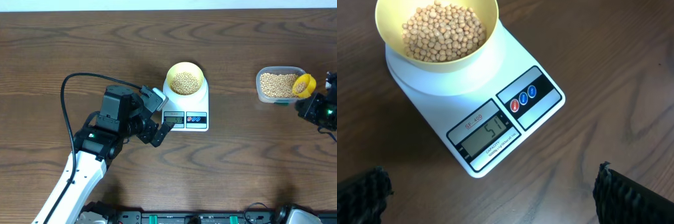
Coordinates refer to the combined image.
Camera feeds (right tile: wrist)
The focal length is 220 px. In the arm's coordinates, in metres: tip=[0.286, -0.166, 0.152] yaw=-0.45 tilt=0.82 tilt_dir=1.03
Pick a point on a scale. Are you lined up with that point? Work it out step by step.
Scale: at (439, 108)
Where the gripper would land, going straight down: (479, 183)
Error right in the picture ≈ -0.049 m
Error up in the picture ≈ 0.080 m
Picture right, in the arm's axes = (cos(yaw), sin(yaw)) = (cos(-0.45), sin(-0.45)) = (0.900, -0.435)
Picture up, in the arm's axes = (-sin(yaw), cos(yaw)) = (0.435, 0.900)
Move = error right × picture right + error up × picture up = -0.049 × (0.900, -0.435) + 0.080 × (0.435, 0.900) = (-0.009, 0.093) m
Goal = tip + move = (0.286, -0.166) + (-0.009, 0.093) = (0.277, -0.073) m
Length of the move = √((-0.009)² + 0.093²) = 0.093 m
Lined up (within 0.02 m)? 0.093 ≥ 0.02, so no
